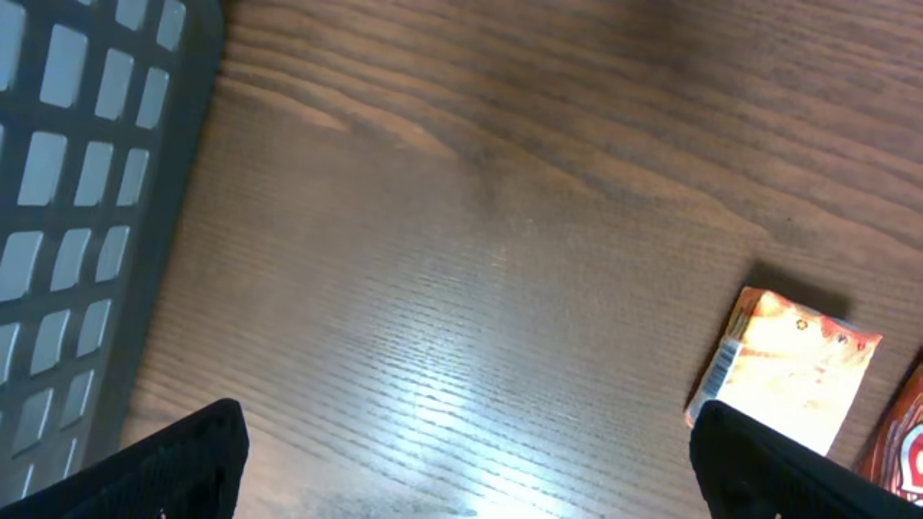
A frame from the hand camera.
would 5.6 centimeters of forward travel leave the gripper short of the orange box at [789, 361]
yes
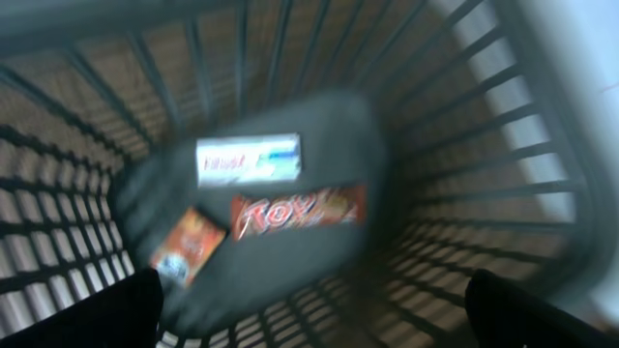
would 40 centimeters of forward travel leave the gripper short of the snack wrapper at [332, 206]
no
